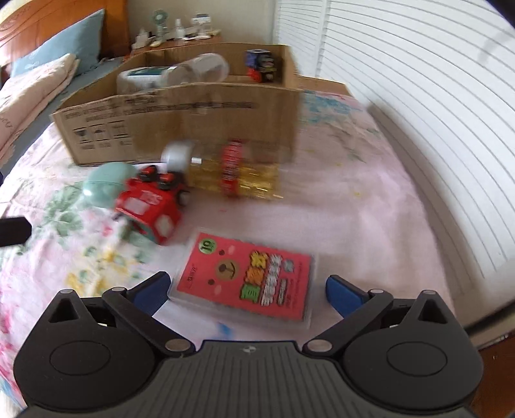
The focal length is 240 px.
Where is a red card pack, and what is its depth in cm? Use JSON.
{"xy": [253, 277], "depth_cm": 15.1}
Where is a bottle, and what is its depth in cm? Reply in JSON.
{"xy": [226, 170], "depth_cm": 16.9}
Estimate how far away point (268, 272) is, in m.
0.15
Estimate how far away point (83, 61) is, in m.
0.76
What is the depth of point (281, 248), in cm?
17.0
